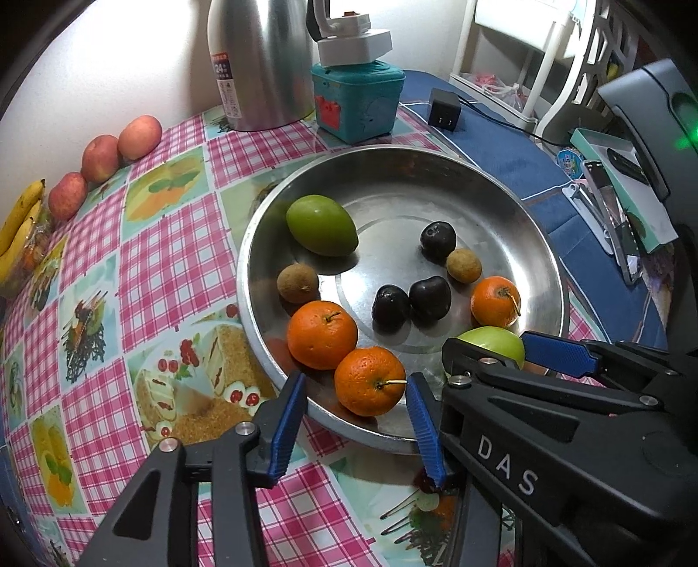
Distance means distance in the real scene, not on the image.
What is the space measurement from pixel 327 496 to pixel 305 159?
288mm

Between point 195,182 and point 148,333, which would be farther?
point 195,182

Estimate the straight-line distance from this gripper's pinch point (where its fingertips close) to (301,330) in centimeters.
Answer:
3.6

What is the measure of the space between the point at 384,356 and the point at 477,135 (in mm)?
340

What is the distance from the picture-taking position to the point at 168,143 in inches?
10.67

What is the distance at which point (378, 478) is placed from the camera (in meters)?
0.135

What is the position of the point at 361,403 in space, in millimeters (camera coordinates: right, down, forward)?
(4, 47, 125)

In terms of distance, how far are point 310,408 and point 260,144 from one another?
0.924 ft

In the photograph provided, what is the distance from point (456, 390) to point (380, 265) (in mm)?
139

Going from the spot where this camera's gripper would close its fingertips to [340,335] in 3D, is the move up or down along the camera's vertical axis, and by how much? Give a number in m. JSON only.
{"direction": "up", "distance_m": 0.020}

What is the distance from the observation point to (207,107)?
305 millimetres

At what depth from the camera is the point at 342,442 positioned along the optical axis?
14.7 centimetres

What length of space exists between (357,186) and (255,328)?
148 mm

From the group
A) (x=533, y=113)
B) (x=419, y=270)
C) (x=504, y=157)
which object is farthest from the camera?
(x=533, y=113)

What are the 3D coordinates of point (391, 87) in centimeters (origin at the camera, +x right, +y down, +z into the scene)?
(3.8, -22.1, 20.0)

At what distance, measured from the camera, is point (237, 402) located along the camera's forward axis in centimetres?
15.3

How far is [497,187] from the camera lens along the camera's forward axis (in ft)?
0.638

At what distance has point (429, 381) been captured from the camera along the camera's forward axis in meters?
0.163

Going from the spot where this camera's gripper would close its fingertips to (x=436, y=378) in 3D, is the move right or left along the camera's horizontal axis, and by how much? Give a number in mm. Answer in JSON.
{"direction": "right", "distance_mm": 54}

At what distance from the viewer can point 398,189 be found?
220mm

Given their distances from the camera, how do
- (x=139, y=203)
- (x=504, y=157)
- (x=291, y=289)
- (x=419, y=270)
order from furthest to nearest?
1. (x=504, y=157)
2. (x=139, y=203)
3. (x=419, y=270)
4. (x=291, y=289)

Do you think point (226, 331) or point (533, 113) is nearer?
point (226, 331)

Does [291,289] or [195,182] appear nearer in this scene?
[291,289]

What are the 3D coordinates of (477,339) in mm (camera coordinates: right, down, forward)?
(70, 18, 140)

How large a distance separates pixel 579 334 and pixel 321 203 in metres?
0.241

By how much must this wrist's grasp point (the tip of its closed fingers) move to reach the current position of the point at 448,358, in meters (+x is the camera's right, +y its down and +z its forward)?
(0.050, -0.008, 0.002)

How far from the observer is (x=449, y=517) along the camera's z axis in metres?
0.116
